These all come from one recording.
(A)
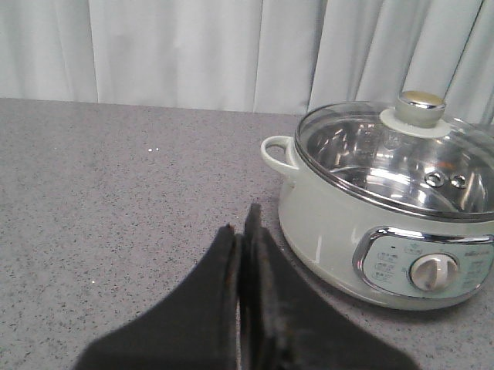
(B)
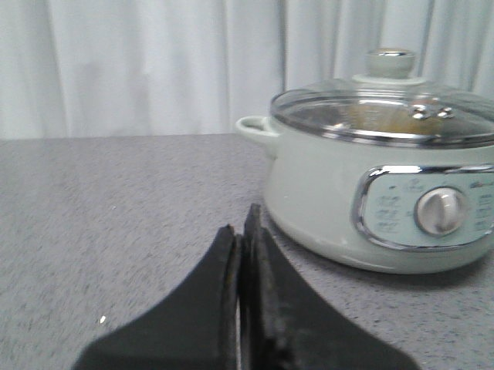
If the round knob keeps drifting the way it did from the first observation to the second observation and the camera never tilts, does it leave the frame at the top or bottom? top
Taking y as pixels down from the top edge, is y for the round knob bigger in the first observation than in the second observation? yes
